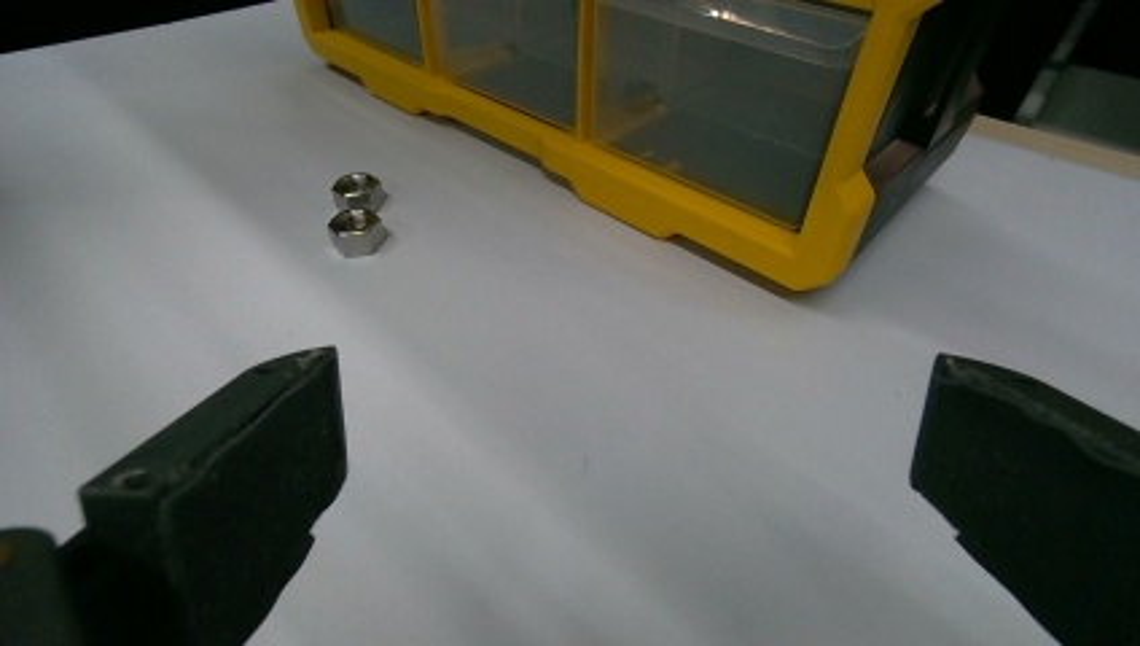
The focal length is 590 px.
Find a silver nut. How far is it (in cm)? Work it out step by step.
Pixel: (358, 235)
Edges: (329, 234), (385, 234)
Size in pixels = 385 - 329 = 56 px
Physical size ≈ 2.4 cm
Distance from the camera = focal length · physical size / size in pixels = 590 · 2.4 / 56 = 25.3 cm
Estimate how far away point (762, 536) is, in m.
0.167
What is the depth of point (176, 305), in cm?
23.8
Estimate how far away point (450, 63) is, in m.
0.332
